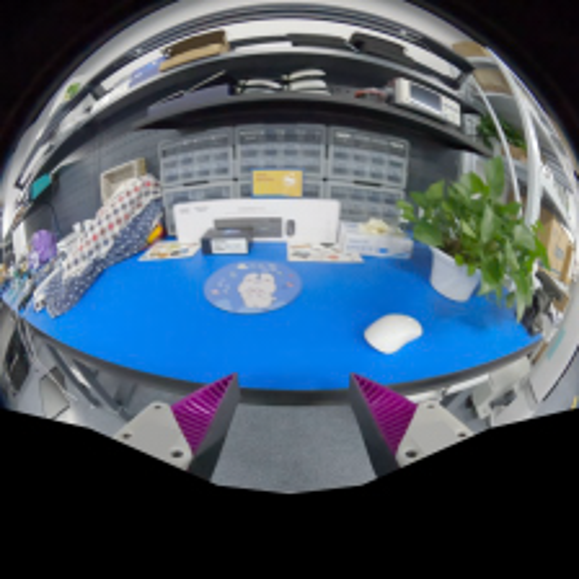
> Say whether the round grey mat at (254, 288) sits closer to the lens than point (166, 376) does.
no
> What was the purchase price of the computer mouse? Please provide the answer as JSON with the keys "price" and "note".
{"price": null, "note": "The purchase price cannot be determined from the photo."}
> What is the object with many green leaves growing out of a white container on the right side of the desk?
A potted plant
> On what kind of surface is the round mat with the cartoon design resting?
It is resting on a blue desktop.
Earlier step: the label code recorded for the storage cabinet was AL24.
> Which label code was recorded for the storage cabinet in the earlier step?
AL24
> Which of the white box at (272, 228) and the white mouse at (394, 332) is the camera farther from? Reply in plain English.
The white box is further away.
